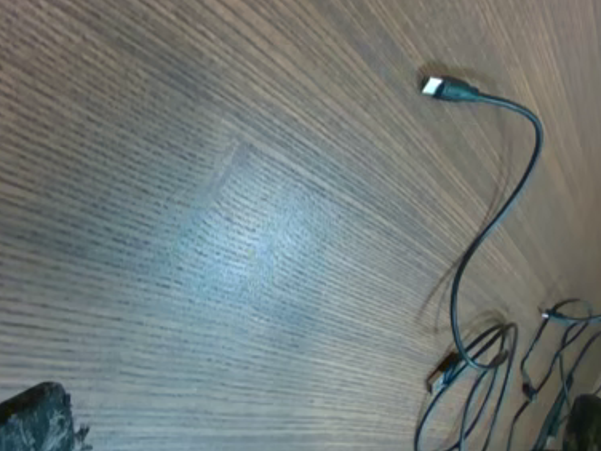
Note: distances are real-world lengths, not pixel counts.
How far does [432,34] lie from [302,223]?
9.2 centimetres

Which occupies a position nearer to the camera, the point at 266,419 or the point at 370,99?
the point at 370,99

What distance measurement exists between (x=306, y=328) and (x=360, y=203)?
0.187ft

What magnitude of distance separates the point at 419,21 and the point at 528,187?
17.6cm

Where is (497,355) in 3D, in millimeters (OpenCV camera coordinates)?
(163, 107, 417)

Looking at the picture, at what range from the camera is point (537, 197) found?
347mm

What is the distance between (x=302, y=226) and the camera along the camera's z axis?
19.3cm

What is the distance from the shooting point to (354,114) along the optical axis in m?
0.191

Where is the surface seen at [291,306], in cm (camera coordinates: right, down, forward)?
(-0.3, 3.2, 20.6)

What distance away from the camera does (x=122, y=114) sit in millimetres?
132

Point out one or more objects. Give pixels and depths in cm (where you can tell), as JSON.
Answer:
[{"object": "plug", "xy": [435, 87], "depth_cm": 21.7}, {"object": "looped cable", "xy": [477, 407]}]

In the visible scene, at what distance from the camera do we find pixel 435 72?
215mm

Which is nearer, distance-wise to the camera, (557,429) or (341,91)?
(341,91)

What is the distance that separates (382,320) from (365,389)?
4.3 centimetres

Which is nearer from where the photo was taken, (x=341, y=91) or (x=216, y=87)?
(x=216, y=87)

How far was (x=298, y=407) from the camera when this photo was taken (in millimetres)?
238

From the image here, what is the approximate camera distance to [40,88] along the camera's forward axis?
0.117m

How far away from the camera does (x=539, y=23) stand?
0.261 meters
